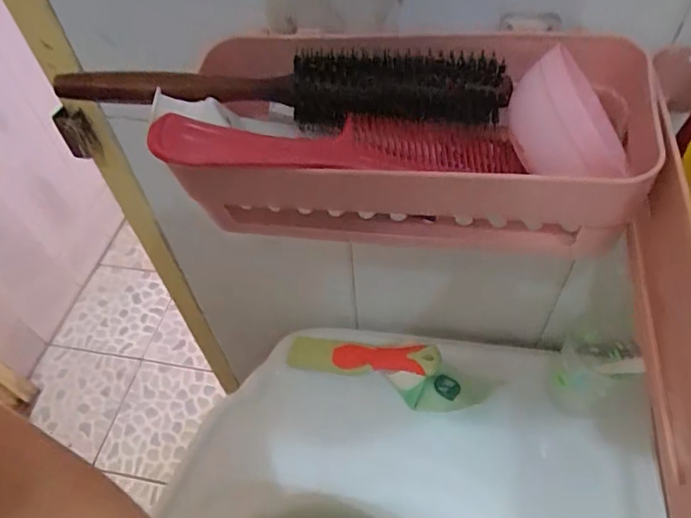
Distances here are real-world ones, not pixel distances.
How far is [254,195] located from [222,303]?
0.353 metres

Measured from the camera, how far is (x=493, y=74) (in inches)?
12.07

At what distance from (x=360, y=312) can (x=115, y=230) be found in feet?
4.333

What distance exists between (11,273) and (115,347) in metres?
0.328

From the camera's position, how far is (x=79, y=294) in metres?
1.619

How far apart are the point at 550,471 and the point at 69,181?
1429 mm

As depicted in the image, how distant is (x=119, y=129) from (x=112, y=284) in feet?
4.331

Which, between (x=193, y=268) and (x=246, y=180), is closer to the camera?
(x=246, y=180)

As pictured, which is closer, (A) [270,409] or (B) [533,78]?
(B) [533,78]

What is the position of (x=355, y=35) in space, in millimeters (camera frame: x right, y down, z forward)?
(6, -137, 331)

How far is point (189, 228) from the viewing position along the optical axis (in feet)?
1.747

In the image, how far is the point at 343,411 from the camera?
0.523 metres

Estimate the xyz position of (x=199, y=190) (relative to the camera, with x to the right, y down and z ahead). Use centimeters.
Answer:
(-8.5, -4.0, 31.4)

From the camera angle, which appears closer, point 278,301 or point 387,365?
point 387,365

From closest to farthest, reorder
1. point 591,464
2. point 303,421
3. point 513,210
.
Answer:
point 513,210 → point 591,464 → point 303,421

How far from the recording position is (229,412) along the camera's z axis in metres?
0.529

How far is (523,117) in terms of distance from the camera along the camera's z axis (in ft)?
1.045

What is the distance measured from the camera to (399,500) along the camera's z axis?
1.621ft

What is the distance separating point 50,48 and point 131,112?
2.97 inches

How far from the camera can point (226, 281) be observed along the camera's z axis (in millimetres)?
591

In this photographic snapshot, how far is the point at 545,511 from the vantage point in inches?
18.12

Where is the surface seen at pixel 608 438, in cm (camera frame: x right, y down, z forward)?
(22.1, 15.2, 45.4)

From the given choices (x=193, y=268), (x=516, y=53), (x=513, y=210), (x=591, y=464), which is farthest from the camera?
(x=193, y=268)
